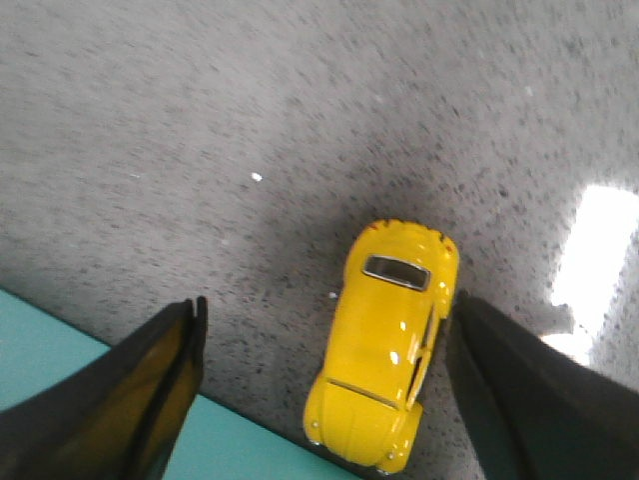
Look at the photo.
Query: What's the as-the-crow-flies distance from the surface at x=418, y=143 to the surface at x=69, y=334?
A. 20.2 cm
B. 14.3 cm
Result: A. 20.2 cm
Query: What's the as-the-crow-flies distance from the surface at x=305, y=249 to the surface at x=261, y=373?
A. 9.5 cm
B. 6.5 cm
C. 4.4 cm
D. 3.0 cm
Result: B. 6.5 cm
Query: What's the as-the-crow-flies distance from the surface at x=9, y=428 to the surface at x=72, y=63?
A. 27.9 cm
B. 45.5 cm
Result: A. 27.9 cm
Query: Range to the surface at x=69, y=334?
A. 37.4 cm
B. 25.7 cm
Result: B. 25.7 cm
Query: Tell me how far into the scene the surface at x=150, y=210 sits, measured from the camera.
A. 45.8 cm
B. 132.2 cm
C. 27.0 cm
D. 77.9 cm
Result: C. 27.0 cm
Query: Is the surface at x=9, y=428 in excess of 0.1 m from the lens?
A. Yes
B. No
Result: B. No
